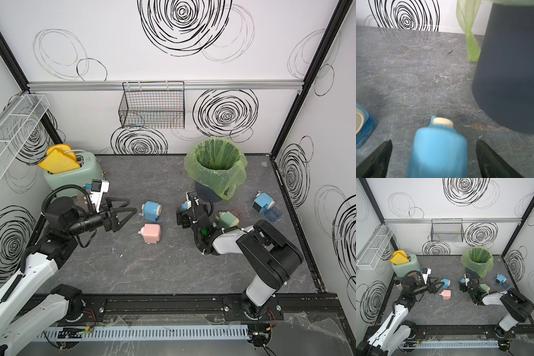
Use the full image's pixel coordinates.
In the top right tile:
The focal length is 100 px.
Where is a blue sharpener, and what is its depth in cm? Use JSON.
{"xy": [438, 151], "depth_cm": 8.4}
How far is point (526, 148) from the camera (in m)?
0.152
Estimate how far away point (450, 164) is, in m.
0.080
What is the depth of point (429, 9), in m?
0.389
